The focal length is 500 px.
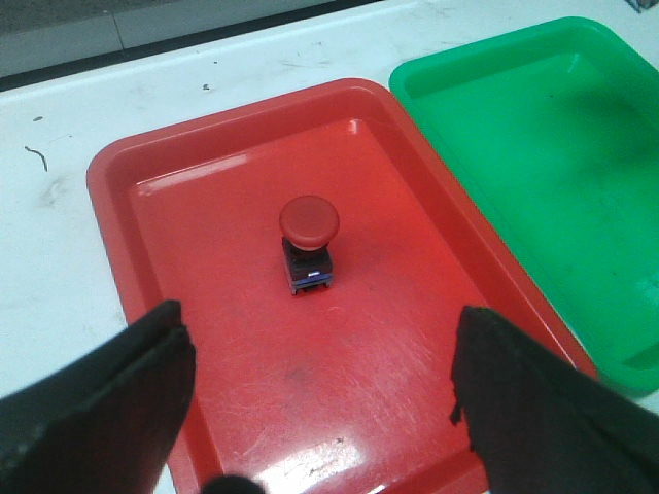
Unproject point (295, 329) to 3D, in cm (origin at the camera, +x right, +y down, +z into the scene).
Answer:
(-2.5, 7.4, 35.2)

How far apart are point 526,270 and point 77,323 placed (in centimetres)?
31.4

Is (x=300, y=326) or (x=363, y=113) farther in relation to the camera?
(x=363, y=113)

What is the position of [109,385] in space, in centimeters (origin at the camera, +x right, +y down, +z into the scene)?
(-3.2, 2.4, 7.5)

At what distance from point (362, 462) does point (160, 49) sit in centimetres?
42.1

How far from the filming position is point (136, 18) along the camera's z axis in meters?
0.471

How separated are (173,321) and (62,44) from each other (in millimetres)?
458

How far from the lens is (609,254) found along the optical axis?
405mm

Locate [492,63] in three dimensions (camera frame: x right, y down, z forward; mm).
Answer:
(161, -160, 505)

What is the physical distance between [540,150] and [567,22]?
164 millimetres

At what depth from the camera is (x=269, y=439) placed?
312 millimetres

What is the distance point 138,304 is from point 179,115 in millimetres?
201

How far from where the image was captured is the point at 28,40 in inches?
17.42

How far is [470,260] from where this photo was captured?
1.246ft

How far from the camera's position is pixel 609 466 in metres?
0.066

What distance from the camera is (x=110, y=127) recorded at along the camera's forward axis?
1.469 feet

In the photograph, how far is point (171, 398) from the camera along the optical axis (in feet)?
0.312

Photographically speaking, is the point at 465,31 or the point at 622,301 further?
the point at 465,31

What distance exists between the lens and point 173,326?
9.7cm

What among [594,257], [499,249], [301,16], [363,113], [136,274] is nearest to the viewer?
[136,274]

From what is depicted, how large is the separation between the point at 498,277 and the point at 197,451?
0.227m

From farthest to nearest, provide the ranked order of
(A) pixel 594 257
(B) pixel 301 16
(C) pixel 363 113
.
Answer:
(B) pixel 301 16 > (C) pixel 363 113 > (A) pixel 594 257
